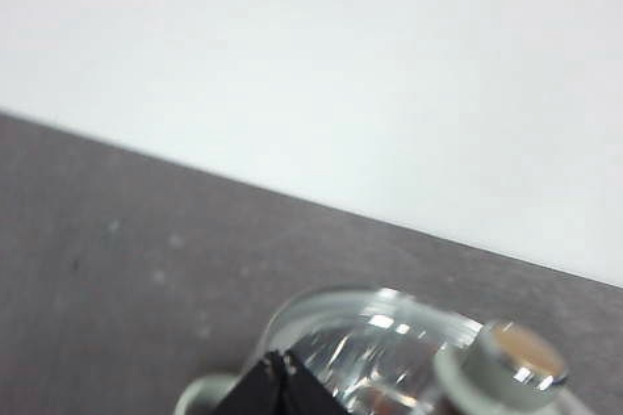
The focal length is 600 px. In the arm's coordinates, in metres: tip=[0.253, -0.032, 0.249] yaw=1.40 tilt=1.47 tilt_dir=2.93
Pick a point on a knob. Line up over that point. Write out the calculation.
Knob: at (502, 382)
Spot straight below the gripper: below the picture
Error right in the picture ~ 0.134 m
Error up in the picture ~ 0.116 m
Picture right, in the arm's axes = (cos(yaw), sin(yaw)) = (cos(1.40), sin(1.40)) = (0.170, 0.985)
Picture up, in the arm's axes = (-sin(yaw), cos(yaw)) = (-0.985, 0.170)
Move = error right * picture right + error up * picture up = 0.134 * (0.170, 0.985) + 0.116 * (-0.985, 0.170) = (-0.091, 0.152) m
New position = tip + move = (0.253, -0.032) + (-0.091, 0.152) = (0.162, 0.120) m
Length of the move = sqrt((-0.091)**2 + 0.152**2) = 0.177 m
Already lined up (within 0.02 m)? 0.177 >= 0.02, so no
